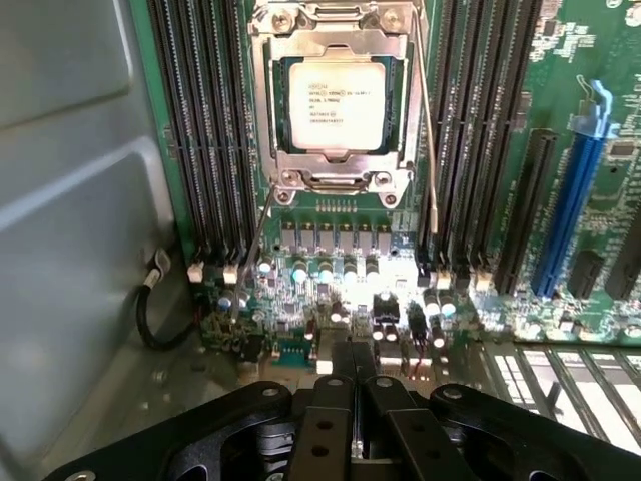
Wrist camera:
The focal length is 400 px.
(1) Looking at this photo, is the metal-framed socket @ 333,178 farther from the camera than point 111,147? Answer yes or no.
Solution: yes
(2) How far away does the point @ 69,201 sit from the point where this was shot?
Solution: 145 millimeters
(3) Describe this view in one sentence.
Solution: A black gripper points at a green circuit board inside a grey metal enclosure, with a processor in a metal-framed socket and rows of dark slots on both sides.
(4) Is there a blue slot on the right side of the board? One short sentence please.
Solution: Yes, there's a blue slot to the right of the dark ones.
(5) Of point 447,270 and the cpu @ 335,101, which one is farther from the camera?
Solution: point 447,270
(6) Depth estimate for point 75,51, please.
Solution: 143 millimeters
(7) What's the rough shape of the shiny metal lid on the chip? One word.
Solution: Square
